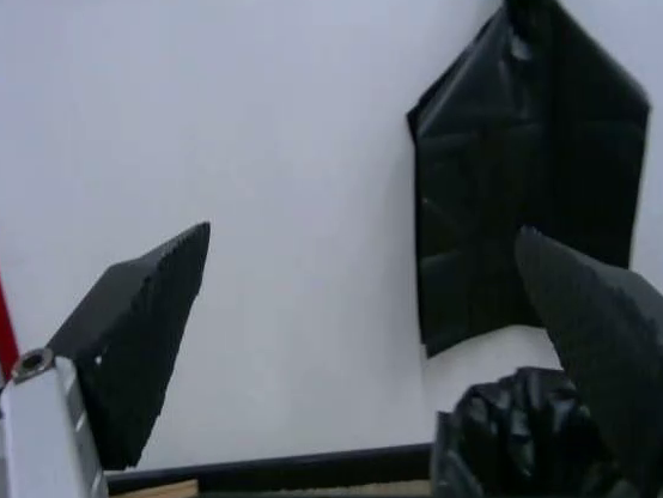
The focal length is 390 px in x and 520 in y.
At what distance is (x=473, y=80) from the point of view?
1.613ft

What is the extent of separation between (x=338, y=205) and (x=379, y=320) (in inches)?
6.06

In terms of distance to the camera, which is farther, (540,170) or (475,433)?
(540,170)

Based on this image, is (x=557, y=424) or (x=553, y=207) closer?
(x=557, y=424)

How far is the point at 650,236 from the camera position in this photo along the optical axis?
591mm

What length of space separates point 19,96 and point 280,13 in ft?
1.19

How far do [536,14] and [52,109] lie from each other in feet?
2.12

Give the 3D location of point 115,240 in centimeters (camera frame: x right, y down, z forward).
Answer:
(-31.7, -1.0, 56.4)

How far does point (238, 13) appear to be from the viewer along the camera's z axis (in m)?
0.50

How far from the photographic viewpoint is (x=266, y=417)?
0.64 metres

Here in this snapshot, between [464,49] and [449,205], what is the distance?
0.16 metres

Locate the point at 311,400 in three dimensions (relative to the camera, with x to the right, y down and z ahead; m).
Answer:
(-0.032, 0.186, 0.640)

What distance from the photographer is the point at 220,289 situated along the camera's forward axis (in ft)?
1.93

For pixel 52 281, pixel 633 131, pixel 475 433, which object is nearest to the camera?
pixel 475 433

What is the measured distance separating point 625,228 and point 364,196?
35.7 cm

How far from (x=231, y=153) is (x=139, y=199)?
144 mm

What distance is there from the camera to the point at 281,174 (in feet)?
1.80

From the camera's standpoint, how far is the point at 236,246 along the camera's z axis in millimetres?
572

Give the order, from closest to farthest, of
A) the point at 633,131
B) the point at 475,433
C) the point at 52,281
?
the point at 475,433, the point at 633,131, the point at 52,281

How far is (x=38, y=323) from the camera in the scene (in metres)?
0.59

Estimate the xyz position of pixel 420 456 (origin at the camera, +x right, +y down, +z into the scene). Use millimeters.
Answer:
(153, 266, 667)

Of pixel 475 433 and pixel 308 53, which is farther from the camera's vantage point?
pixel 308 53

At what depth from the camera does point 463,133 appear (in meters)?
0.50
